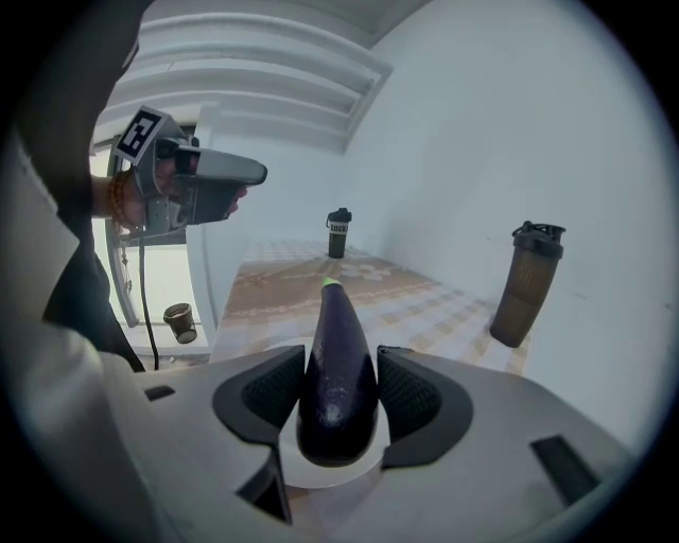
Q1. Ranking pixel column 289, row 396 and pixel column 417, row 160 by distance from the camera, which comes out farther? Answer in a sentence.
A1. Of the pair pixel column 289, row 396 and pixel column 417, row 160, the one farther out is pixel column 417, row 160.

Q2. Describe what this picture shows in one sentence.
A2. A gripper's jaws are around a dark purple eggplant above a table with a checkered cloth and shaker bottles, while a person on the left holds another gripper-like device.

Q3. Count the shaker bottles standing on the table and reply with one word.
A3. Two

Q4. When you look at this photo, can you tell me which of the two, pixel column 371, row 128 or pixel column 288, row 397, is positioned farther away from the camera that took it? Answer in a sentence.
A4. Comparing how far pixel column 371, row 128 and pixel column 288, row 397 are from the camera, the farther is pixel column 371, row 128.

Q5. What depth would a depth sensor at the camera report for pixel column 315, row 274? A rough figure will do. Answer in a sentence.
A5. The camera sees pixel column 315, row 274 at a depth of 487 millimeters.

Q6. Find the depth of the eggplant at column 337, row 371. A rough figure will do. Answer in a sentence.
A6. Measured from the camera, the eggplant at column 337, row 371 is 97 millimeters away.

